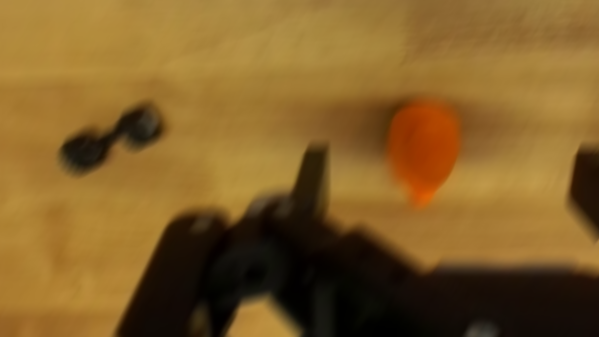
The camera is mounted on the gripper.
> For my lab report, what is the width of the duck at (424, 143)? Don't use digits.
Four centimetres.
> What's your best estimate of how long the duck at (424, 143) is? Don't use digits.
Five centimetres.
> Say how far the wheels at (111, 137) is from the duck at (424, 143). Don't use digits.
Seventeen centimetres.
